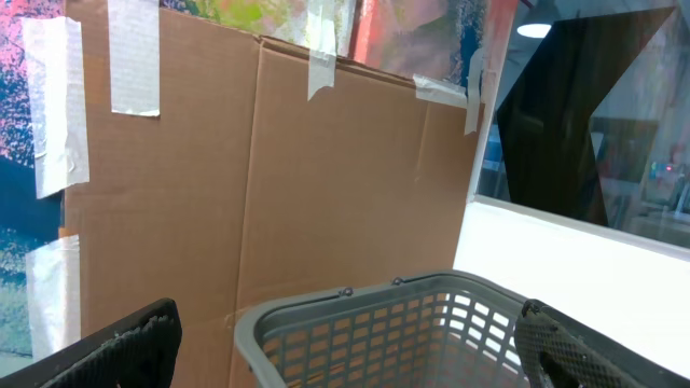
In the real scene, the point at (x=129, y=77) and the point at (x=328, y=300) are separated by 35.4 centimeters, point to point.
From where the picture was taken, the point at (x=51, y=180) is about 37.3 centimeters away.
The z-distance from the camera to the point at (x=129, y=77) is 39.1 centimeters.
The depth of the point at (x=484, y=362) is 56.3 centimeters.
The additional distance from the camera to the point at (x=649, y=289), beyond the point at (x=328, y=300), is 18.9 centimeters.
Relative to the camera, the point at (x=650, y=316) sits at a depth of 64.3 centimeters.
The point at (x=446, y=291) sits 60.3 centimeters from the camera.
